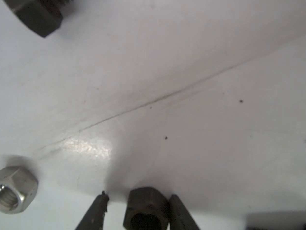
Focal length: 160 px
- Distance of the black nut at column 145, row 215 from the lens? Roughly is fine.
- 0.09 metres
